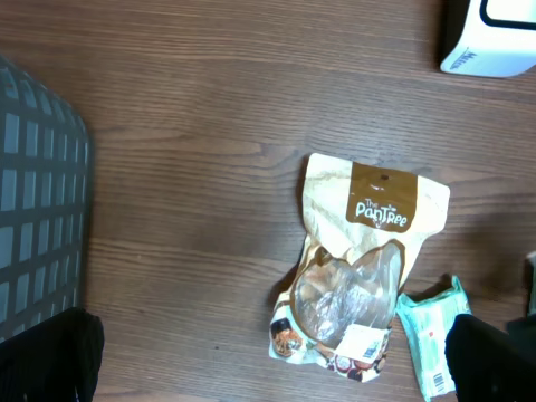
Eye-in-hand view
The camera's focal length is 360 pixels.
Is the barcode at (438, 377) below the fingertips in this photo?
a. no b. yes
b. yes
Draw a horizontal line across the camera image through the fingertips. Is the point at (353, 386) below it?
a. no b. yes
b. yes
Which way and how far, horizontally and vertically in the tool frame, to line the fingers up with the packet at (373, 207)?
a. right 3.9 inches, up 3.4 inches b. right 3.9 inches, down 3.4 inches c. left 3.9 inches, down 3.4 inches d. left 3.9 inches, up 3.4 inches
b. right 3.9 inches, down 3.4 inches
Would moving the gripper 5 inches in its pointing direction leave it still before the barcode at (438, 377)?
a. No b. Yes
b. Yes
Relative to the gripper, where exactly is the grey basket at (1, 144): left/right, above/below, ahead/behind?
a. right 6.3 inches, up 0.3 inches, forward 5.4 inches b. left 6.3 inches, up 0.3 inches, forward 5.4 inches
b. left 6.3 inches, up 0.3 inches, forward 5.4 inches
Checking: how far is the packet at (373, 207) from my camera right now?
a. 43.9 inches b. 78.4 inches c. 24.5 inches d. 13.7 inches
d. 13.7 inches
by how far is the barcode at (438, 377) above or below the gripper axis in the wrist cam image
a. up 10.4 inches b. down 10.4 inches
b. down 10.4 inches
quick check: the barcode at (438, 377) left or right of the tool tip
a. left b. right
b. right
